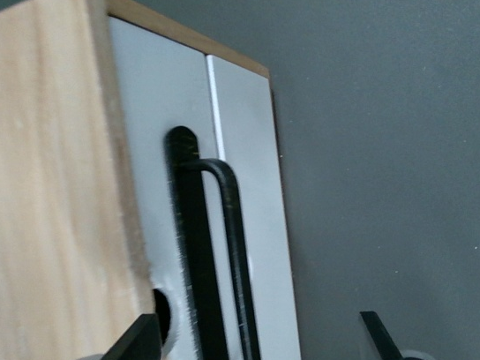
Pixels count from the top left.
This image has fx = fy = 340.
relative position of the handle @ x=182, y=145 wrt fingertips in gripper coords
I need it in cm.
The handle @ x=182, y=145 is 5.0cm left, 9.5cm up and 5.1cm forward.

